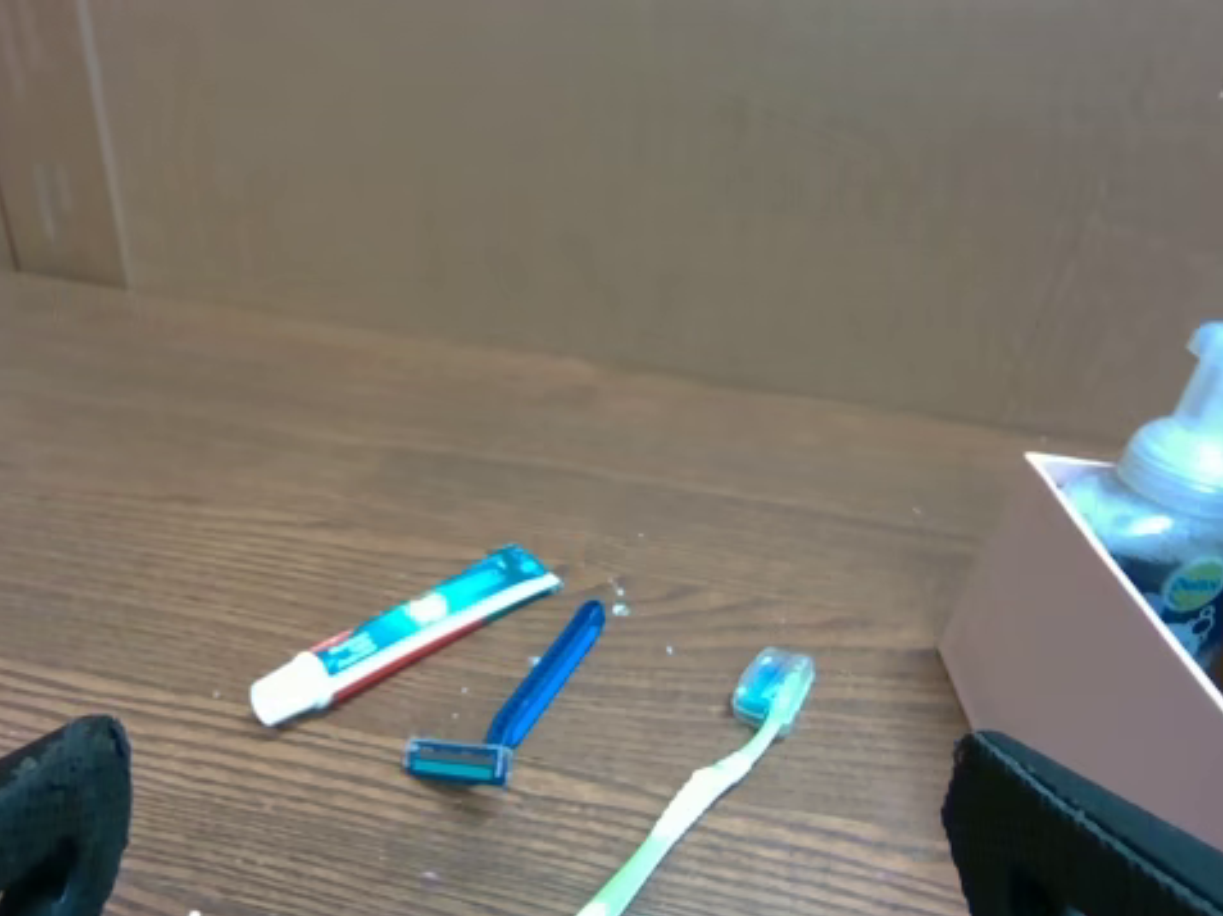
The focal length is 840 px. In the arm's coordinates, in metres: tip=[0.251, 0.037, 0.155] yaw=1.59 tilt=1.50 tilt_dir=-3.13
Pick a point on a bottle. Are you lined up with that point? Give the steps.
Bottle: pixel (1185, 527)
Where the gripper would land if lowered vertically: below the picture
Gap right in the picture ≈ 0.228 m
Gap up in the picture ≈ 0.171 m
Picture right, in the arm's axes = (cos(yaw), sin(yaw)) = (cos(1.59), sin(1.59)) = (-0.019, 1.000)
Picture up, in the arm's axes = (-sin(yaw), cos(yaw)) = (-1.000, -0.019)
Move = gap right · picture right + gap up · picture up = 0.228 · (-0.019, 1.000) + 0.171 · (-1.000, -0.019) = (-0.175, 0.225) m
New position = tip + move = (0.251, 0.037) + (-0.175, 0.225) = (0.076, 0.262) m
Distance to move = √((-0.175)² + 0.225²) = 0.285 m
Lined up (within 0.02 m)? 0.285 ≥ 0.02, so no
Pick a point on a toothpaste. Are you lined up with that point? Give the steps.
Toothpaste: pixel (506, 578)
Where the gripper would land if lowered vertically: below the picture
Gap right in the picture ≈ -0.001 m
Gap up in the picture ≈ 0.232 m
Picture right, in the arm's axes = (cos(yaw), sin(yaw)) = (cos(1.59), sin(1.59)) = (-0.019, 1.000)
Picture up, in the arm's axes = (-sin(yaw), cos(yaw)) = (-1.000, -0.019)
Move = gap right · picture right + gap up · picture up = -0.001 · (-0.019, 1.000) + 0.232 · (-1.000, -0.019) = (-0.232, -0.005) m
New position = tip + move = (0.251, 0.037) + (-0.232, -0.005) = (0.019, 0.032) m
Distance to move = √((-0.232)² + (-0.005)²) = 0.232 m
Lined up (within 0.02 m)? 0.232 ≥ 0.02, so no
